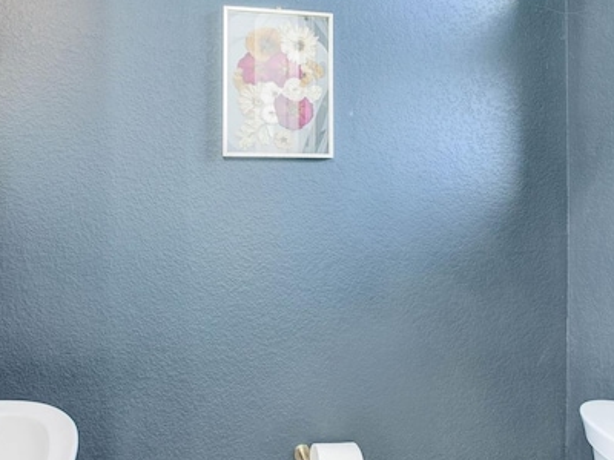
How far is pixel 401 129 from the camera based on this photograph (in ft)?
4.50

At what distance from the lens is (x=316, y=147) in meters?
1.31

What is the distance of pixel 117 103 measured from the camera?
1.24 meters

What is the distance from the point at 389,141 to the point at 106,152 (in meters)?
0.77

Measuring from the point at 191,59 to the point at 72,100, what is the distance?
1.06 feet

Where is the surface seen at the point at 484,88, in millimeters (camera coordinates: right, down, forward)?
(528, -423, 1426)

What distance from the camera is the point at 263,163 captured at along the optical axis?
4.27 feet

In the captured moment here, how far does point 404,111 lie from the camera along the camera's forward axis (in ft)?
4.51

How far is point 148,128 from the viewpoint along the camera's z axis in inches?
49.2

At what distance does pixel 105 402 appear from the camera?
121 cm

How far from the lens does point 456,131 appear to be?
4.62ft

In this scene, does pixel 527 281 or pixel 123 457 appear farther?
pixel 527 281

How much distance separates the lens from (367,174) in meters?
1.35

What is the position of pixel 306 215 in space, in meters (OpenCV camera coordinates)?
(0.00, -0.04, 1.32)

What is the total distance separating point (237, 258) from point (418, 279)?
0.52m

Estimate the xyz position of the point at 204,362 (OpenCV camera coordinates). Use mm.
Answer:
(-275, 358, 1261)

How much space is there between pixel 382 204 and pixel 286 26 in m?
0.56

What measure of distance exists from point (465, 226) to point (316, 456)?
77cm

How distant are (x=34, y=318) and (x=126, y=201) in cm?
38
